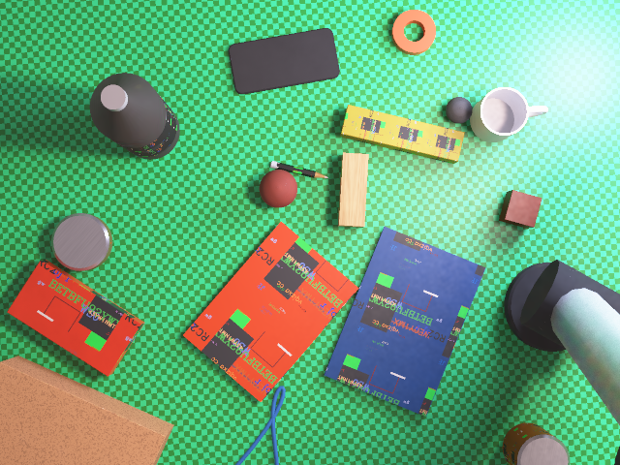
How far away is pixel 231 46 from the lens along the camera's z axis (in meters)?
1.519

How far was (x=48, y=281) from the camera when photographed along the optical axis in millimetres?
1476

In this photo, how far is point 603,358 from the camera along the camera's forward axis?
41.02 inches

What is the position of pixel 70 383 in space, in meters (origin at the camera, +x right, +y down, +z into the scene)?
(-0.350, 0.220, 1.479)

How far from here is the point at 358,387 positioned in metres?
1.504

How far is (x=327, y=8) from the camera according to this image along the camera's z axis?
5.020 ft

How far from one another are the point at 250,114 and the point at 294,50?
0.116m

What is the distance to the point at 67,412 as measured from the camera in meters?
1.411

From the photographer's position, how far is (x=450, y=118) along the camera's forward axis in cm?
150.1

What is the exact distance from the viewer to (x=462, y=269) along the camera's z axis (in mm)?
1511

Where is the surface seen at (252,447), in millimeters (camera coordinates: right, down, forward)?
(-86, 319, 1504)

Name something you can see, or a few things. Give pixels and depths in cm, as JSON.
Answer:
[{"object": "can", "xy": [81, 242], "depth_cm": 148.1}, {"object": "pencil", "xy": [296, 170], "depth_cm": 151.2}]

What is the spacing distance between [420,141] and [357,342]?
0.311 meters

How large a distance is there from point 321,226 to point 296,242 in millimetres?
47

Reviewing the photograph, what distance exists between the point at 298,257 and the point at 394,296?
155 millimetres
